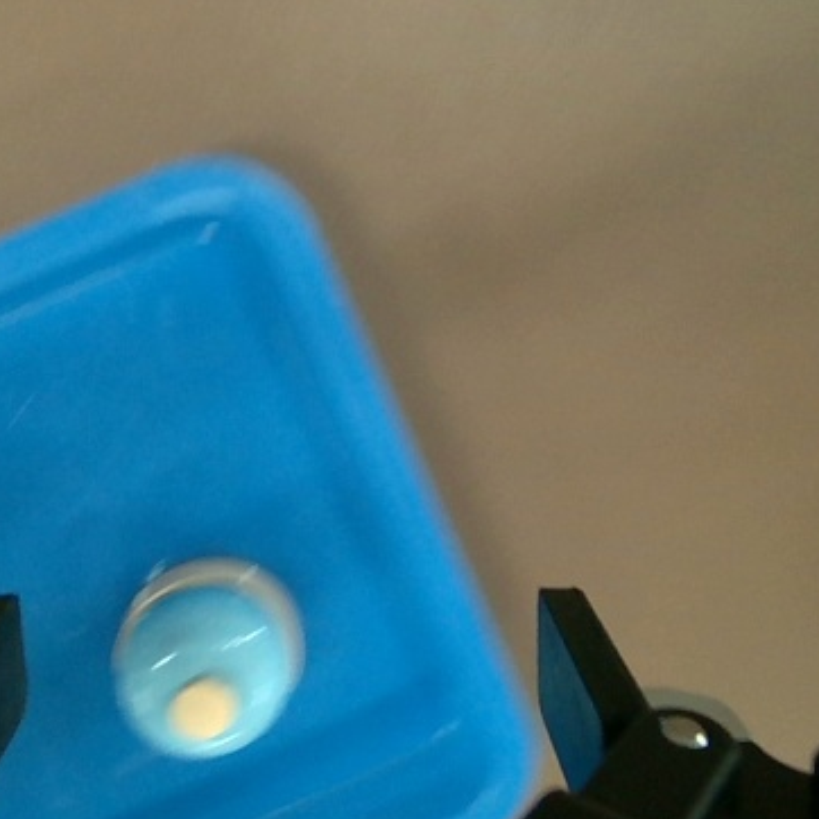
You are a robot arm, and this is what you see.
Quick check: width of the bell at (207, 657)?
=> 6.7 cm, roughly.
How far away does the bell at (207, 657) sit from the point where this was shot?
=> 29.0 cm or so.
